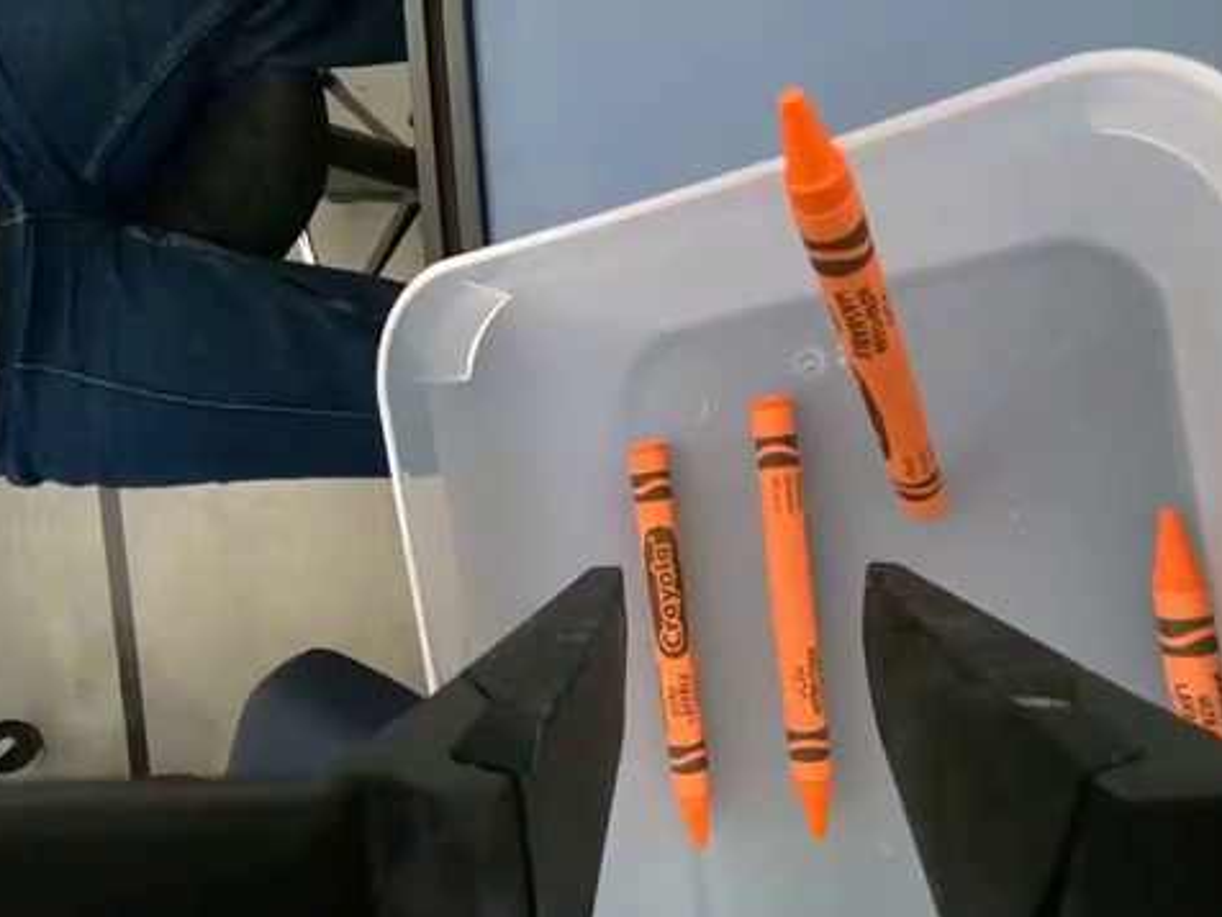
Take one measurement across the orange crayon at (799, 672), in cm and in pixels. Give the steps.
Actual size ≈ 9.2 cm
Edges: (770, 400), (817, 836)
Apparent size = √((817 - 770)² + (836 - 400)²) = 439 px
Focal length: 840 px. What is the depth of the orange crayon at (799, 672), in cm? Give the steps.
Depth = focal length × actual size / apparent size = 840 × 9.2 / 439 = 17.6 cm
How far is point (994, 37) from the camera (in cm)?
15.2
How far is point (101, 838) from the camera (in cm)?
3.4
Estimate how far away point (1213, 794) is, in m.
0.046
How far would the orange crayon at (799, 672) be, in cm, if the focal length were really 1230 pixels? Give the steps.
Depth = focal length × actual size / apparent size = 1230 × 9.2 / 439 = 25.8 cm
